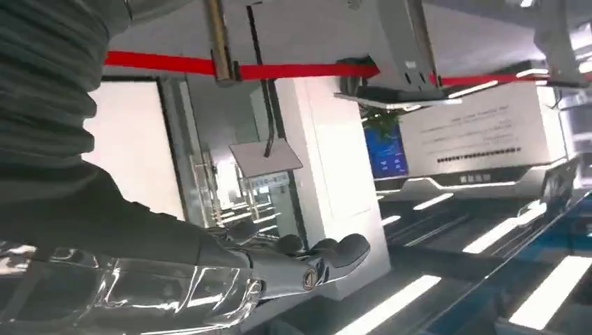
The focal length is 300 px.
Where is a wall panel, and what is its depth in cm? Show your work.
Pixel: (482, 133)
Edge pixels: (474, 93), (487, 167)
Size in the image = √((487 − 474)² + (167 − 93)²) = 75 px
True size ≈ 169.3 cm
Distance = focal length × true size / size in the image = 300 × 169.3 / 75 = 677.2 cm
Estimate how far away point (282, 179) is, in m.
3.838
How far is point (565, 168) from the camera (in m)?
4.112
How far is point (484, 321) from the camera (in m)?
2.575
